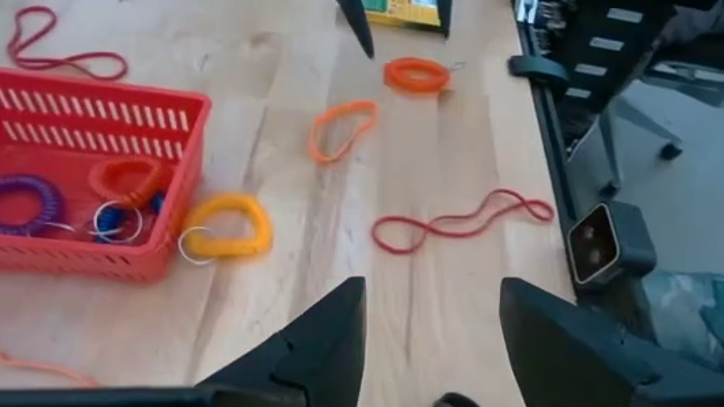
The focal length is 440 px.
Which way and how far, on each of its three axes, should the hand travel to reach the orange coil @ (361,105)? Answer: 38 mm left, 16 mm up and 274 mm forward
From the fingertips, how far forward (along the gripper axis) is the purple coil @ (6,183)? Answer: 155 mm
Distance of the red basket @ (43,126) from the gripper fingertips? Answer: 295 mm
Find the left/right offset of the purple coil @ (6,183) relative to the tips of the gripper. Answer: 243 mm left
